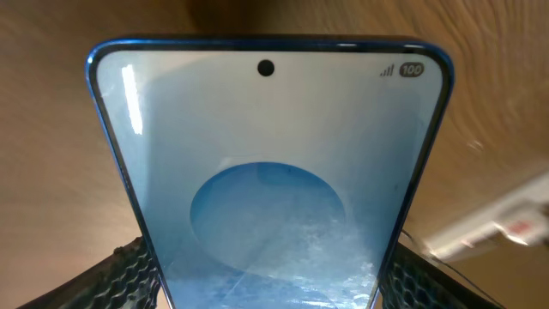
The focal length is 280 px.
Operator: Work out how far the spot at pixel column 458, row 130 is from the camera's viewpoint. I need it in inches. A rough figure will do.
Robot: Roughly 8 in.
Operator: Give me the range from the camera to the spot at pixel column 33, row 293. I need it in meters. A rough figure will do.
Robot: Somewhere near 0.17 m.
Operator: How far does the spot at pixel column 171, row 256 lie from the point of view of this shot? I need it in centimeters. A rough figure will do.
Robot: 8 cm from the camera.
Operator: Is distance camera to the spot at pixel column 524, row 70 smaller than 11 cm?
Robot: no
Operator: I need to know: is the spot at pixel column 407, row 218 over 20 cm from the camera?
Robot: yes
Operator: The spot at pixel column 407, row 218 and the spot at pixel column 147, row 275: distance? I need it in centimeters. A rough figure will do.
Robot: Roughly 29 cm in a straight line.
